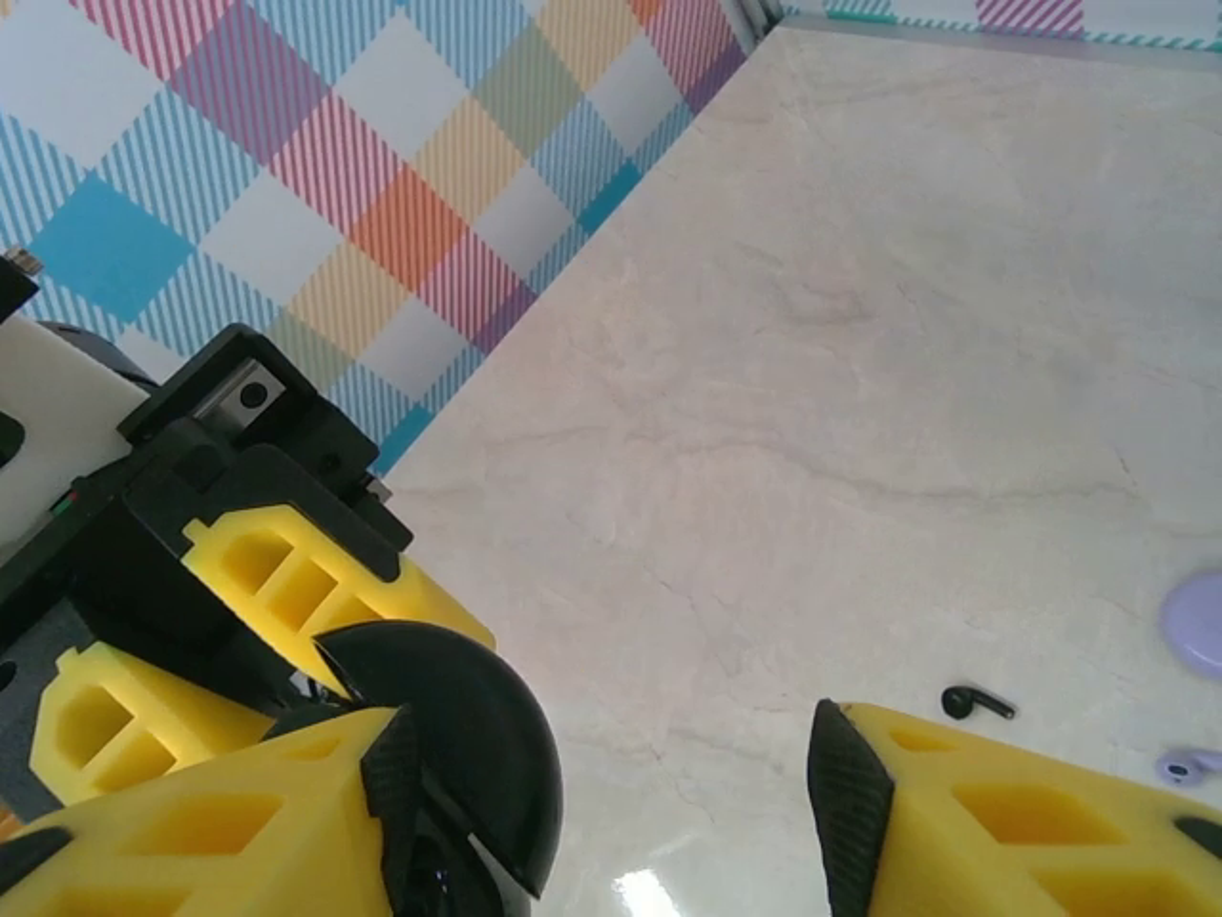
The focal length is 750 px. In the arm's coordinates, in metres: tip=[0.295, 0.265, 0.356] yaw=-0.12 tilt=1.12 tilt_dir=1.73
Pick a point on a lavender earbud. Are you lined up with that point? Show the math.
Lavender earbud: at (1188, 768)
Going straight down, the gripper lands at: (990, 897)
Error right in the image: about 0.091 m
Error up in the image: about 0.044 m
Image right, in the arm's axes = (cos(yaw), sin(yaw)) = (cos(-0.12), sin(-0.12)) = (0.993, -0.120)
Image up, in the arm's axes = (-sin(yaw), cos(yaw)) = (0.120, 0.993)
Move = error right * image right + error up * image up = 0.091 * (0.993, -0.120) + 0.044 * (0.120, 0.993) = (0.096, 0.033) m
Goal = tip + move = (0.295, 0.265) + (0.096, 0.033) = (0.391, 0.298) m
Distance to move = sqrt(0.096^2 + 0.033^2) = 0.102 m
Lined up (within 0.02 m)? 0.102 >= 0.02, so no
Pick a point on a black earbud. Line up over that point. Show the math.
Black earbud: at (974, 696)
Going straight down, the gripper lands at: (990, 897)
Error right in the image: about 0.017 m (measured parallel to the ground, though from here the point appears left of the landing spot)
Error up in the image: about 0.088 m
Image right, in the arm's axes = (cos(yaw), sin(yaw)) = (cos(-0.12), sin(-0.12)) = (0.993, -0.120)
Image up, in the arm's axes = (-sin(yaw), cos(yaw)) = (0.120, 0.993)
Move = error right * image right + error up * image up = 0.017 * (0.993, -0.120) + 0.088 * (0.120, 0.993) = (0.027, 0.085) m
Goal = tip + move = (0.295, 0.265) + (0.027, 0.085) = (0.322, 0.350) m
Distance to move = sqrt(0.027^2 + 0.085^2) = 0.089 m
Lined up already (within 0.02 m)? 0.089 >= 0.02, so no
